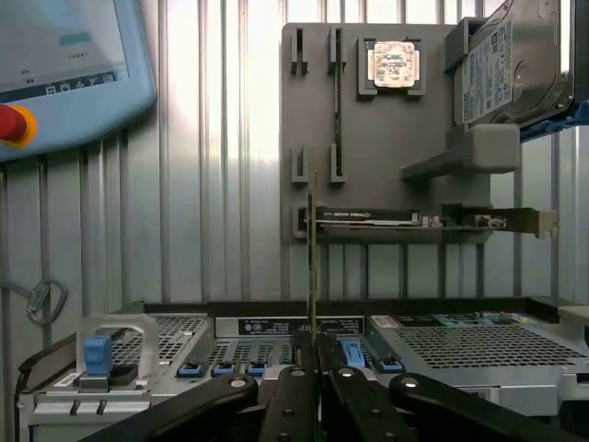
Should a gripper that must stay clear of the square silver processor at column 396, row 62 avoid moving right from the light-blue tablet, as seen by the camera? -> yes
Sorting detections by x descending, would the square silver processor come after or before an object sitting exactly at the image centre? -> before
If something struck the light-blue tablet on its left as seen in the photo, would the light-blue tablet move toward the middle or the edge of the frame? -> the middle
